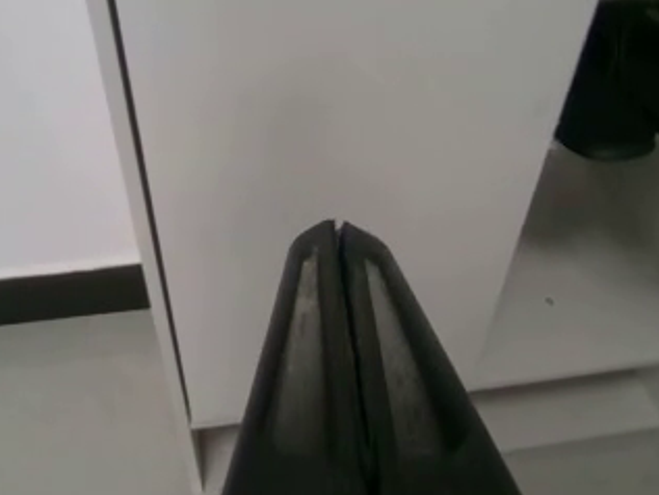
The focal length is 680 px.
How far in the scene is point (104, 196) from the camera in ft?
1.718

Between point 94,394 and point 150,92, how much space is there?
364 mm

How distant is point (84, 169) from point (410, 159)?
0.299m

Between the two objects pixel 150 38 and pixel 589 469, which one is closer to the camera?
pixel 150 38

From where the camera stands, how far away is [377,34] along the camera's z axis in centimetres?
26.0

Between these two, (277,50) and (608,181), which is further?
(608,181)

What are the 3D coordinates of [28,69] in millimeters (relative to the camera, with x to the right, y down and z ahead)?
(-203, -120, 448)

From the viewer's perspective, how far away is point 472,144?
1.009ft

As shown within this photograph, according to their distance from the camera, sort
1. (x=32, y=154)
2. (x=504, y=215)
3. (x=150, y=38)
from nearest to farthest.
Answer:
(x=150, y=38) → (x=504, y=215) → (x=32, y=154)

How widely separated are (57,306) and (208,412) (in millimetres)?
248

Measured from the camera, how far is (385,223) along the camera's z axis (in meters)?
0.328

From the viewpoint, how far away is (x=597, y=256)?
0.540 m

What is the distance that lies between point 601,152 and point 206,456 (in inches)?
13.10

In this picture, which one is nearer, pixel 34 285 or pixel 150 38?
pixel 150 38

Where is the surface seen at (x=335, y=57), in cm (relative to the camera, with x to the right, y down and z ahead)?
(0.2, -7.2, 26.2)

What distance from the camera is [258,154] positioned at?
283 millimetres

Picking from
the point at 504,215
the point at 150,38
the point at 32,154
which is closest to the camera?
the point at 150,38

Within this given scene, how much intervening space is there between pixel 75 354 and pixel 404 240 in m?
0.355

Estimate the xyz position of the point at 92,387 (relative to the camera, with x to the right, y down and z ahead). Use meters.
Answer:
(-0.197, 0.116, 0.548)

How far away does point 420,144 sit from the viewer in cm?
30.1

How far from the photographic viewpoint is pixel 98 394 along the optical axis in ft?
1.786

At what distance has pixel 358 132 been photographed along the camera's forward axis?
288 mm

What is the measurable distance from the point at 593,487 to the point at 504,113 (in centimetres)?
35.5
